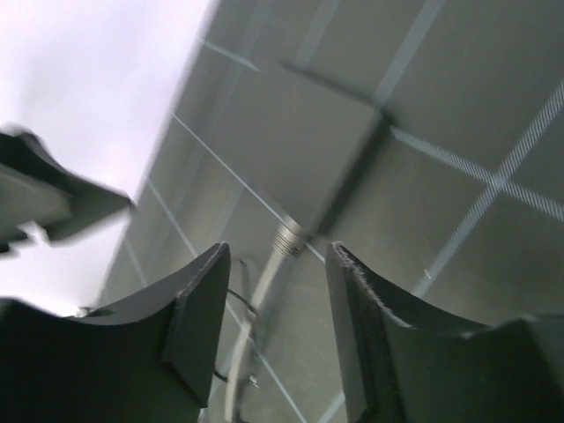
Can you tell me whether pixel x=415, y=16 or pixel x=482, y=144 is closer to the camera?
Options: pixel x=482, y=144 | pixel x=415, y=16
pixel x=482, y=144

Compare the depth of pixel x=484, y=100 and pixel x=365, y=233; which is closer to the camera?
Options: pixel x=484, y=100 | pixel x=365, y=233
pixel x=484, y=100

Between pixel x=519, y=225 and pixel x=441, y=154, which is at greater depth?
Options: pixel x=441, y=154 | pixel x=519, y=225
pixel x=441, y=154

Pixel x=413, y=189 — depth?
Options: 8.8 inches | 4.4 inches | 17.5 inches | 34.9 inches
8.8 inches

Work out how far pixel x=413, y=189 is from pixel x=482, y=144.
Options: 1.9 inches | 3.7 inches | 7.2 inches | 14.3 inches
1.9 inches

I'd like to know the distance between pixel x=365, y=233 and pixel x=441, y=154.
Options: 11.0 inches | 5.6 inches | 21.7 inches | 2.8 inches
2.8 inches

